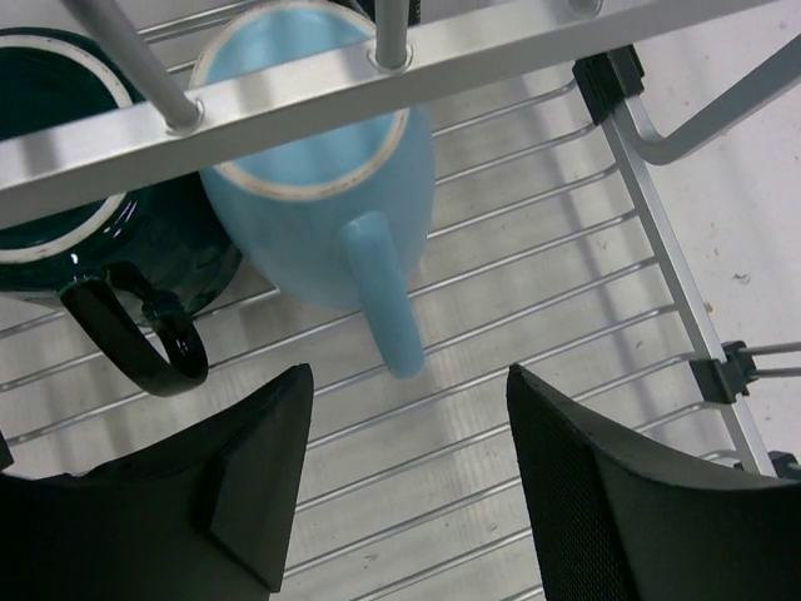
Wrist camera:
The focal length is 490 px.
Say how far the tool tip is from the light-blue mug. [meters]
0.052m
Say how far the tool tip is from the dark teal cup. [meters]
0.092m
